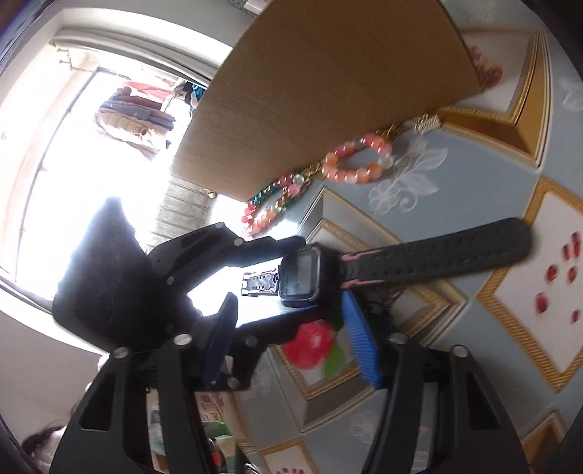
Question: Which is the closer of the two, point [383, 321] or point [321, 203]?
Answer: point [383, 321]

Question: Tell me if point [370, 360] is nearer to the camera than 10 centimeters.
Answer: yes

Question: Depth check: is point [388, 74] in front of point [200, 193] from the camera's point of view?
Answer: yes

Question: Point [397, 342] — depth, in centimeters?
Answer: 7.4

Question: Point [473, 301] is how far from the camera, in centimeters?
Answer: 8.6

